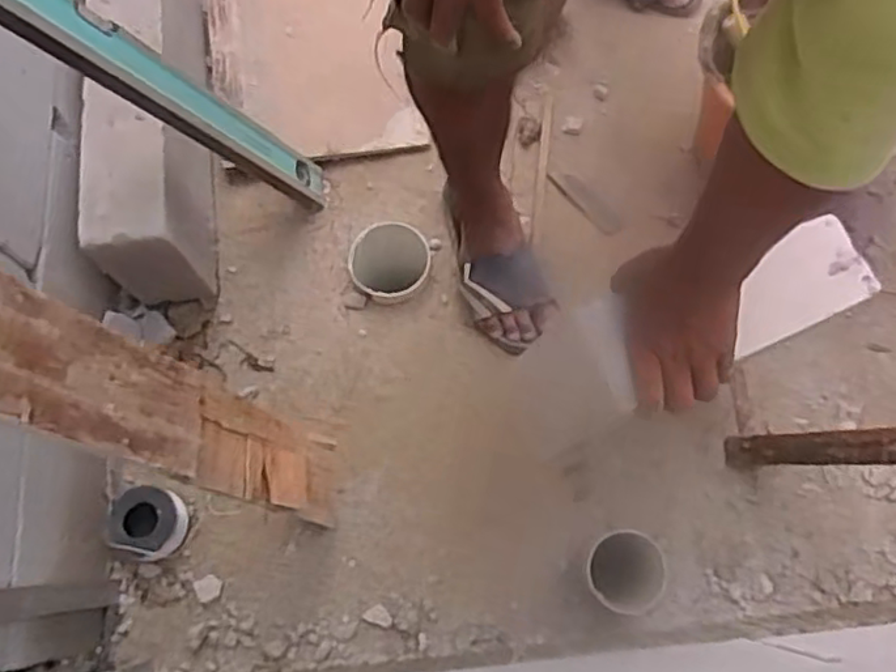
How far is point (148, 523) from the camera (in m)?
0.94
